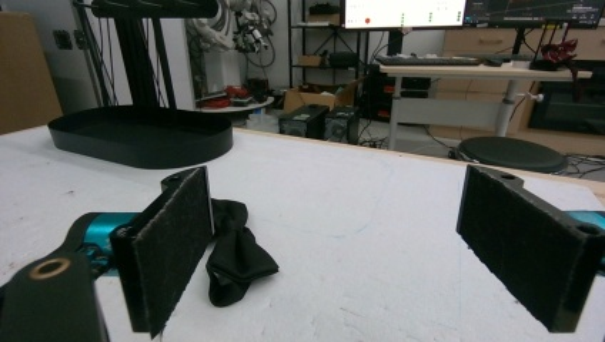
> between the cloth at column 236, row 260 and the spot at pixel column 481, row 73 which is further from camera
spot at pixel column 481, row 73
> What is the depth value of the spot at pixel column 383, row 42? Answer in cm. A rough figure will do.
297
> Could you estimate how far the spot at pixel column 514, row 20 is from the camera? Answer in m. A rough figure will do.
1.47
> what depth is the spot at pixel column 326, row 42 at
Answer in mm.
3300
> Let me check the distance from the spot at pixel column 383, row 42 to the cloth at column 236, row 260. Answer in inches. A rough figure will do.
125
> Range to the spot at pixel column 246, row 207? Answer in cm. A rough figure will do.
27
